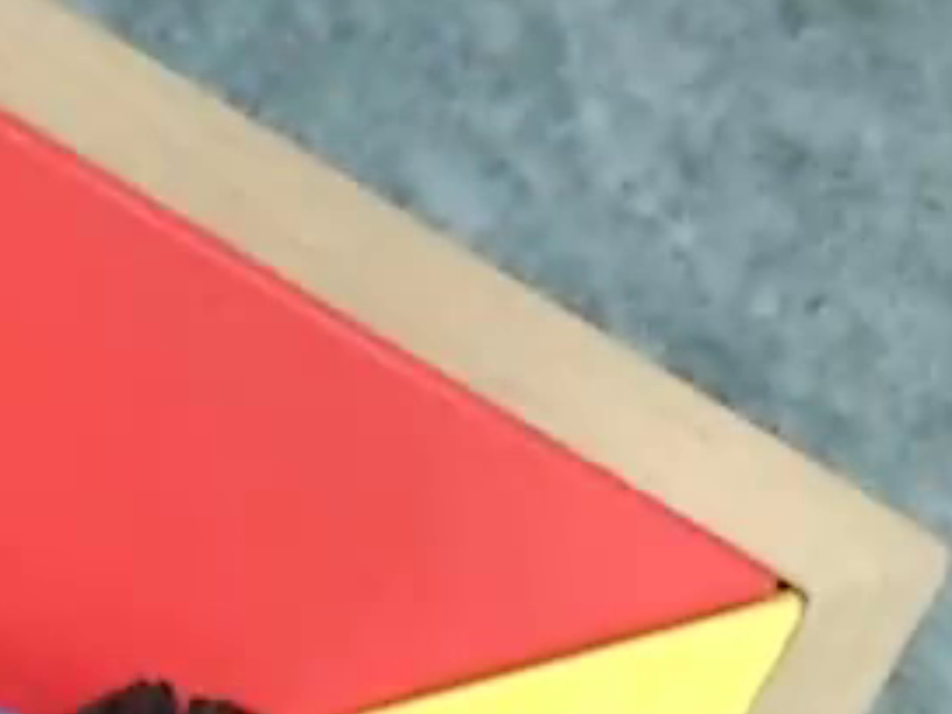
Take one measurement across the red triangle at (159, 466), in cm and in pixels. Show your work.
Physical size: about 4.1 cm
Edges: (13, 710), (272, 278)
Size in the image = sqrt((272 - 13)^2 + (710 - 278)^2) = 504 px
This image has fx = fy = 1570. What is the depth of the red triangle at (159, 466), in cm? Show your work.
Depth = focal length * physical size / size in the image = 1570 * 4.1 / 504 = 12.8 cm
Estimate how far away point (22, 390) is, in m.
0.126
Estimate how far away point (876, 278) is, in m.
0.144
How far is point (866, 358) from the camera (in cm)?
14.4
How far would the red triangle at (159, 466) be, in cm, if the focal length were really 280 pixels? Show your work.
Depth = focal length * physical size / size in the image = 280 * 4.1 / 504 = 2.3 cm
